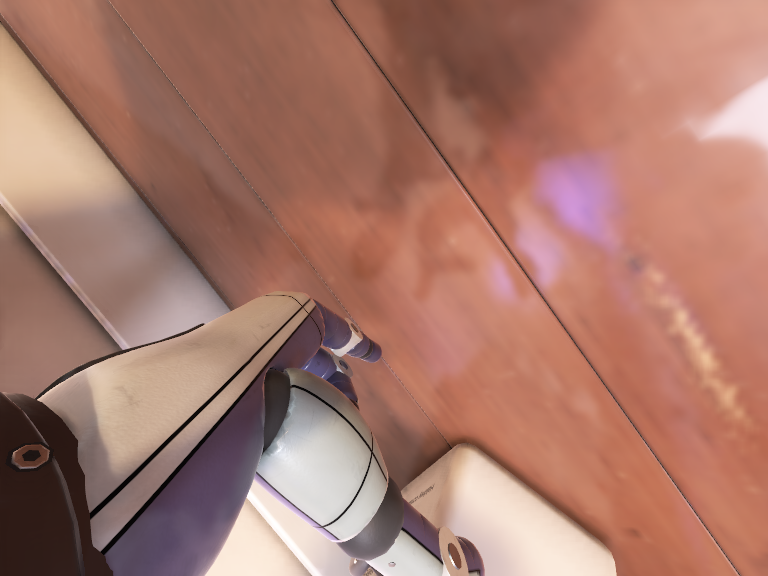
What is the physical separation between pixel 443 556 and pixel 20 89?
52.2 centimetres

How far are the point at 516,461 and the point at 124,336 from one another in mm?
354

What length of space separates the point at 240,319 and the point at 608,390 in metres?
0.214

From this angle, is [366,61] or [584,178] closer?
[584,178]

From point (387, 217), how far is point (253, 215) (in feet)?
0.438

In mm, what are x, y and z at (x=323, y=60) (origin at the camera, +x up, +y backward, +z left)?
(137, -184, 37)

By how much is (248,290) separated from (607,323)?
307mm

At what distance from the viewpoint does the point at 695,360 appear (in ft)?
0.523

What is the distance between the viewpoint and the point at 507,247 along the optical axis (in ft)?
0.595

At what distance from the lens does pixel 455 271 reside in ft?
0.661

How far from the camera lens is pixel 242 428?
6.1 centimetres

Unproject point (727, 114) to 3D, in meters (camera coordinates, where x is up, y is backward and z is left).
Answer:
(0.068, -0.120, -0.135)

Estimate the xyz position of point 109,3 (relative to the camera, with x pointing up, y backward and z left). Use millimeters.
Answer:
(229, -245, 221)

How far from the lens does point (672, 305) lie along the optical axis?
15.4 cm

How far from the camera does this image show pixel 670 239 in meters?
0.144

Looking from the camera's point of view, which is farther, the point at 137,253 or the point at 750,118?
the point at 137,253

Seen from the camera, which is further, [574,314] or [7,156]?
[7,156]

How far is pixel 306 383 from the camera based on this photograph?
81 mm

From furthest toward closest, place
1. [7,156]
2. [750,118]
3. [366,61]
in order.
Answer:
[7,156], [366,61], [750,118]

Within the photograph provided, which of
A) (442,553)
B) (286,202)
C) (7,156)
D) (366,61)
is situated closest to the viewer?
(442,553)

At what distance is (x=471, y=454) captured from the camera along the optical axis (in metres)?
0.243

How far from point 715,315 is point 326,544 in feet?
1.196

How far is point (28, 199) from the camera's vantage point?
27.2 centimetres
